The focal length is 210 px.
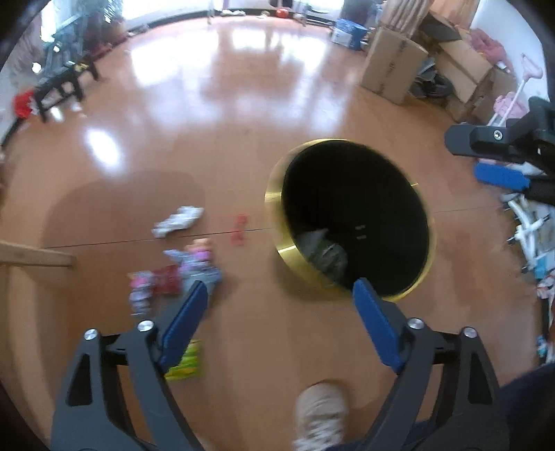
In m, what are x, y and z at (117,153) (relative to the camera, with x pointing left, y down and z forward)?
(0.550, -0.245, 0.543)

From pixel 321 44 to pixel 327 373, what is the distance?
205.3 cm

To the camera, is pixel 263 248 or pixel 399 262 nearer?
pixel 399 262

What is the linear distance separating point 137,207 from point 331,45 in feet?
6.131

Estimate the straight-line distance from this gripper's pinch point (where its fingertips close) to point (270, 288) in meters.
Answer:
0.330

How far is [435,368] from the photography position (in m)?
0.381

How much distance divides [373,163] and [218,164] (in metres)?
0.414

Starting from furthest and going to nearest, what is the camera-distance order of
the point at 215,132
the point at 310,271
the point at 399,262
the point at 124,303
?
the point at 215,132 → the point at 124,303 → the point at 399,262 → the point at 310,271

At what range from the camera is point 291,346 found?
1.297ft

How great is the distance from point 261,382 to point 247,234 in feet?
1.103

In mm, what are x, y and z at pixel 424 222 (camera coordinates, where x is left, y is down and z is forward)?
(-220, -4, 267)

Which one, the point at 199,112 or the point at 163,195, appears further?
the point at 199,112

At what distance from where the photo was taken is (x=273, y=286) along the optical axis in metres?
0.447

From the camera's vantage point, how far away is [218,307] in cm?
41.0

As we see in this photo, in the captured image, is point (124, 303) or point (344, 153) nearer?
point (344, 153)

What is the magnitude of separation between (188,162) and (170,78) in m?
0.653

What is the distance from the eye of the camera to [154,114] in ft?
2.094

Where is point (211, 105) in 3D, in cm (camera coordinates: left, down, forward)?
(25.3, -44.9, 68.2)

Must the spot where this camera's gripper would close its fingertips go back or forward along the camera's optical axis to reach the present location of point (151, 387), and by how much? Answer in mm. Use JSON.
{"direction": "back", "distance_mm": 88}

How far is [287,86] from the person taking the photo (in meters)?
0.802

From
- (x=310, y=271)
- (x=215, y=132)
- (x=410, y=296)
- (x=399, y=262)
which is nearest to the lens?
(x=310, y=271)

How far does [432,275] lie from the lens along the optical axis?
50.8 centimetres

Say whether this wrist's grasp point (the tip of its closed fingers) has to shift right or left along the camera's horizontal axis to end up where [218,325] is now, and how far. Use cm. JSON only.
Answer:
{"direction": "left", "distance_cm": 12.5}

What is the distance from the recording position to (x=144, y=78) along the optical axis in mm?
772

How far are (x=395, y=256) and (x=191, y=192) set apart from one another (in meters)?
0.487

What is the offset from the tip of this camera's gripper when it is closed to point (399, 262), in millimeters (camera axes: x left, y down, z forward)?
(-197, 26, 173)

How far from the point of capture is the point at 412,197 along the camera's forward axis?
28.9 centimetres
